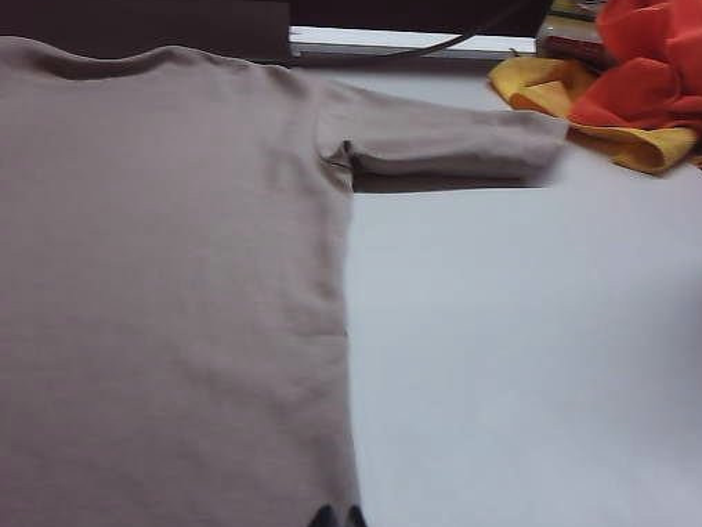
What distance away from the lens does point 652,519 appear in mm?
251

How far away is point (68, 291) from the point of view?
365 mm

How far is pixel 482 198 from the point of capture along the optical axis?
48.9 centimetres

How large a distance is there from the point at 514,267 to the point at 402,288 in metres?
0.081

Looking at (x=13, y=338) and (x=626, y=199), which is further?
(x=626, y=199)

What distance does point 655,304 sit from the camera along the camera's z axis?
37.7 centimetres

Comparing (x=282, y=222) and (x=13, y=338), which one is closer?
(x=13, y=338)

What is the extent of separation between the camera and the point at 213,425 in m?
0.287

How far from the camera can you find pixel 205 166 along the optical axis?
0.502 metres

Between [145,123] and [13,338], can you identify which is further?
[145,123]

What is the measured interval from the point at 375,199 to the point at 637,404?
244 mm

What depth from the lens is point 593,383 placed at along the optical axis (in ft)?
1.040

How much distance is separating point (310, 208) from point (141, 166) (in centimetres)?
14.1

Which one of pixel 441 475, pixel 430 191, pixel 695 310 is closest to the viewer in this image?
pixel 441 475

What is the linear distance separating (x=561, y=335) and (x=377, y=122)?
0.998 ft

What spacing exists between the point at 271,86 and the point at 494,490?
50.4 cm

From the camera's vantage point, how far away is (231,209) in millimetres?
450

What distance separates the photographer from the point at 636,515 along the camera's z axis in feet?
0.829

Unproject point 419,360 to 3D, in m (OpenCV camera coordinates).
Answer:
(0.036, 0.051, 0.328)

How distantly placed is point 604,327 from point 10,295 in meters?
0.334

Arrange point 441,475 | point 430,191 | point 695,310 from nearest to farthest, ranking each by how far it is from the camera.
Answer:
point 441,475 < point 695,310 < point 430,191

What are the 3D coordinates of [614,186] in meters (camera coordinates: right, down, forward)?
(0.221, -0.065, 0.518)

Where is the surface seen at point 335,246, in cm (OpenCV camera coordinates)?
(-1.0, -1.1, 41.8)
